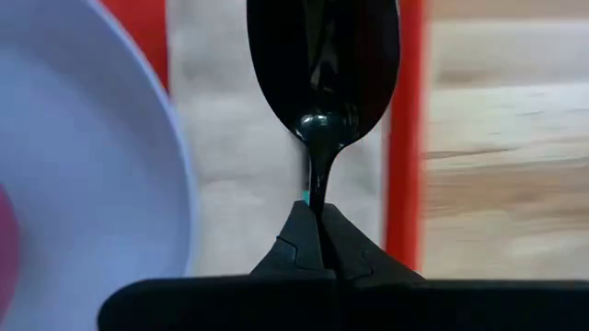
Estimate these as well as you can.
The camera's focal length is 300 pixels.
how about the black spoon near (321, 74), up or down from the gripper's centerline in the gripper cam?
Up.

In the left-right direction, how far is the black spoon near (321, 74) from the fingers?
0.2 cm to the left.

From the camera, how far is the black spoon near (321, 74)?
9.4 cm.

